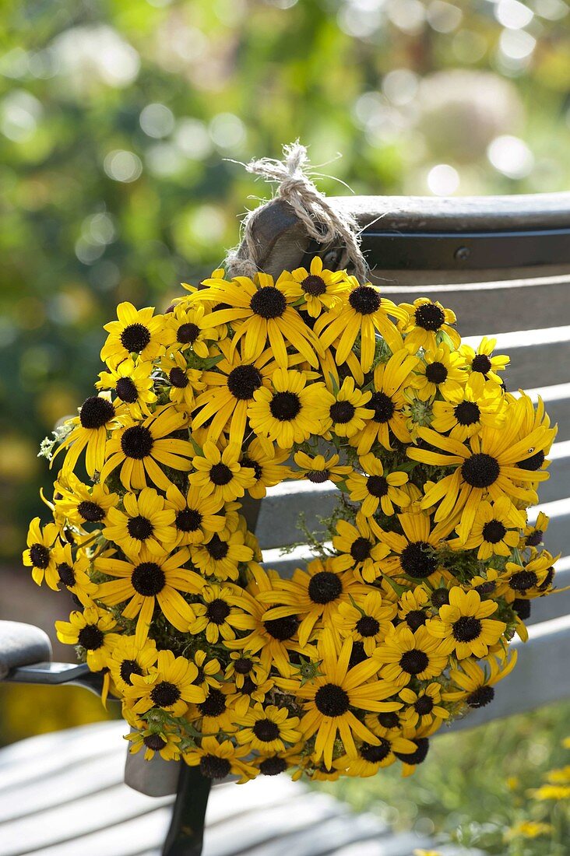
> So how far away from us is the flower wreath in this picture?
103.0 cm
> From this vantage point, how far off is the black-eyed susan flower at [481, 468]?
97.5 cm
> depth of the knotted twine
98.1 cm
